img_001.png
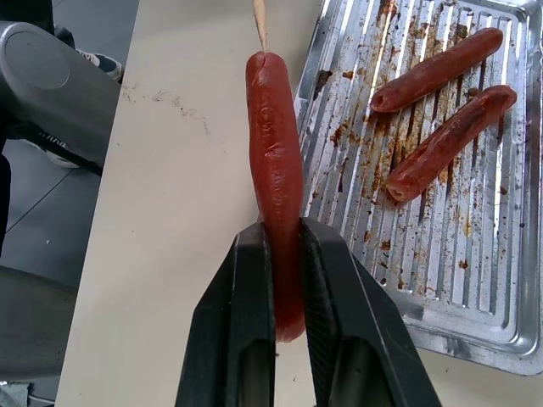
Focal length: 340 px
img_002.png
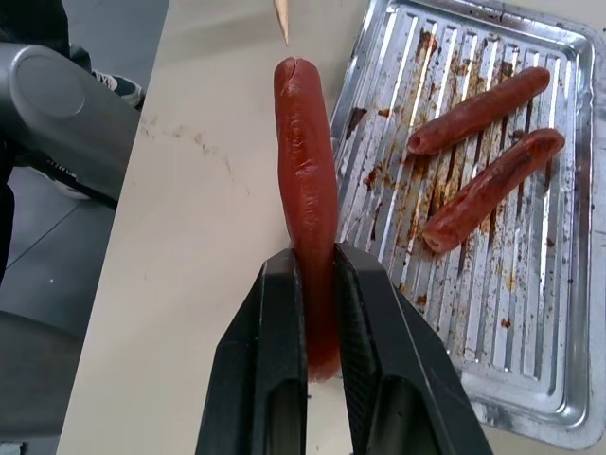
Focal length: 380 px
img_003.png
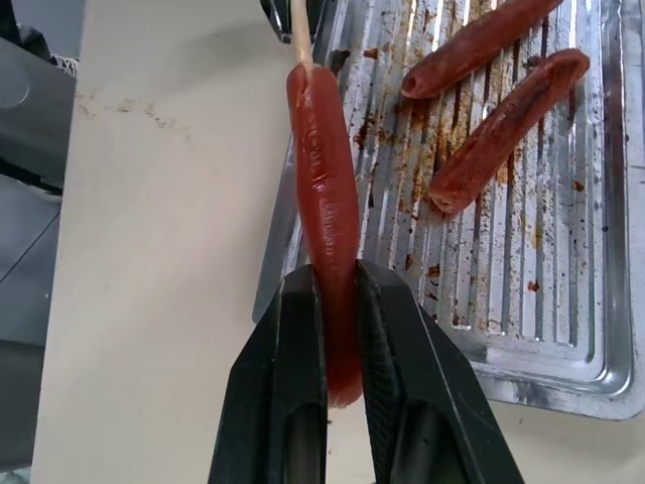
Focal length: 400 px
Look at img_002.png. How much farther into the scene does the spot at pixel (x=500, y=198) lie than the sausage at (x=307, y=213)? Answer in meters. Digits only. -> 0.089
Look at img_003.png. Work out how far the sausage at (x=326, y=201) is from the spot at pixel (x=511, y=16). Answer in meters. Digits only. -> 0.143
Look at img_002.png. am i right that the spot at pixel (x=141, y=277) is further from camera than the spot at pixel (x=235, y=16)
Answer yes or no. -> no
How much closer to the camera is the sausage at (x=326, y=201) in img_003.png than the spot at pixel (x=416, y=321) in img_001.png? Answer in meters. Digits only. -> 0.066
